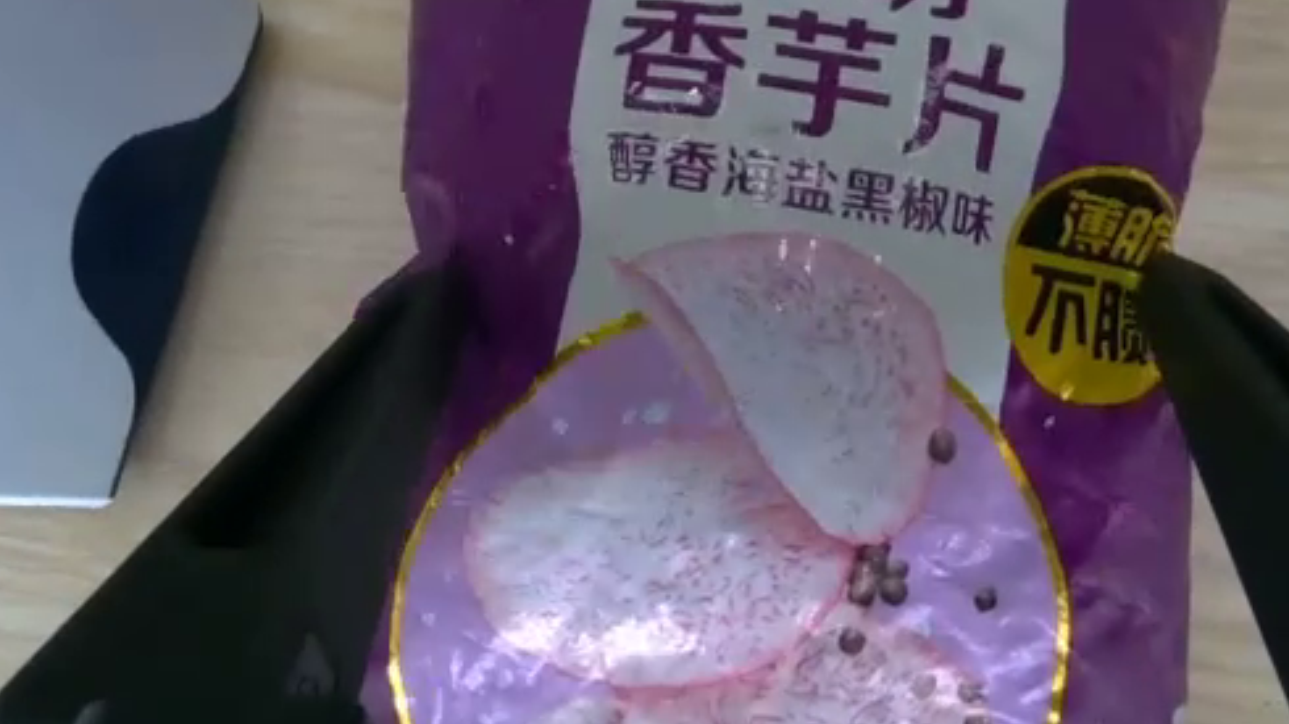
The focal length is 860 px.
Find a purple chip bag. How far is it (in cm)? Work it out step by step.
Position in the image: (814, 77)
Edge pixels: (466, 280), (1138, 326)
Size in pixels = sqrt((1138 - 466)^2 + (326 - 280)^2) = 674 px
True size ≈ 9.2 cm
Depth = focal length * true size / size in pixels = 860 * 9.2 / 674 = 11.7 cm
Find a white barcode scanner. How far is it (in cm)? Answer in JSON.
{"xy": [77, 38], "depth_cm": 13.8}
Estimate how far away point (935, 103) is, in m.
0.11
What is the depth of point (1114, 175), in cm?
11.7
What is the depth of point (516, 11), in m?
0.11
